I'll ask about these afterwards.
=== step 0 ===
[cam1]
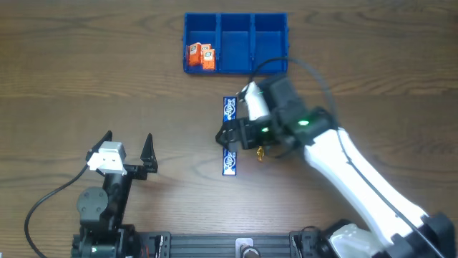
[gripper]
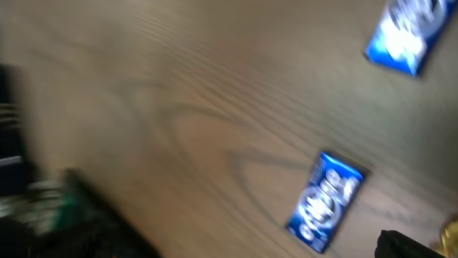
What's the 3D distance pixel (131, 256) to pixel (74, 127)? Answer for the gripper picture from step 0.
Approximately 0.234 m.

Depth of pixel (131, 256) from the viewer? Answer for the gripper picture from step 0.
Approximately 0.365 m.

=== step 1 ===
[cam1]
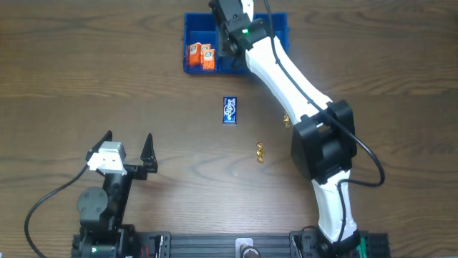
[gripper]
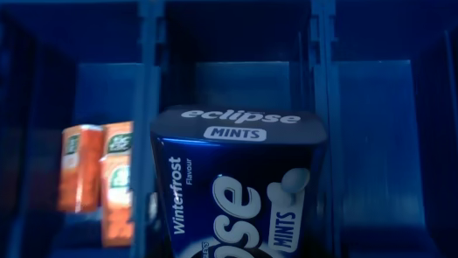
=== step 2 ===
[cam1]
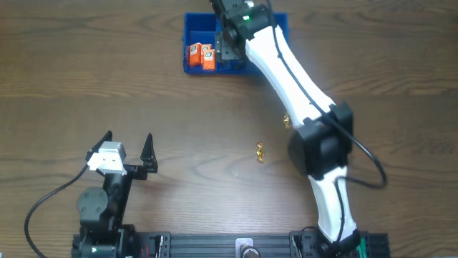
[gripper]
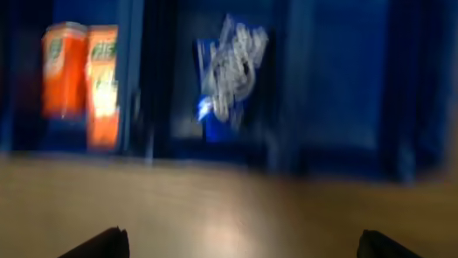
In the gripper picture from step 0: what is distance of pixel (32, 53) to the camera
Approximately 0.556 m.

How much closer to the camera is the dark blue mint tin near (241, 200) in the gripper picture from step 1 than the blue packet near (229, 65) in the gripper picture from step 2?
0.140 m.

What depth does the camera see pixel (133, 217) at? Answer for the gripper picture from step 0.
Approximately 0.391 m.

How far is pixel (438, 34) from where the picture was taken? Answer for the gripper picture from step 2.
Approximately 0.182 m.

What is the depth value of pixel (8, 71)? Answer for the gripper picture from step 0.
Approximately 0.194 m.

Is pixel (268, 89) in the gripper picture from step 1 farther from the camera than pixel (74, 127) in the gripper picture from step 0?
No.

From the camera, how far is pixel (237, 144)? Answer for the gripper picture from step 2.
Approximately 0.232 m.

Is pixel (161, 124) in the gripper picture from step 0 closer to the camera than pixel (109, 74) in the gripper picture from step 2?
No.

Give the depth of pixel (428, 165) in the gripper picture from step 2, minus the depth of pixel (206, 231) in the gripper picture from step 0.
-0.133 m.

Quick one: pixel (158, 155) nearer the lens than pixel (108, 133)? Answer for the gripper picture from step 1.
Yes.

